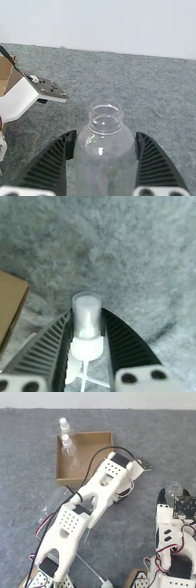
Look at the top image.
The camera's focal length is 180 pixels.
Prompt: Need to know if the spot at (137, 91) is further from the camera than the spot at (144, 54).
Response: no

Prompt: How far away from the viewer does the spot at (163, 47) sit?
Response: Maybe 50.1 cm.

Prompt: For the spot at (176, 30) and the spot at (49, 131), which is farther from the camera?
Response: Looks like the spot at (176, 30).

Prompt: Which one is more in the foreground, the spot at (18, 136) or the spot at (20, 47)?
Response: Pretty sure it's the spot at (18, 136).

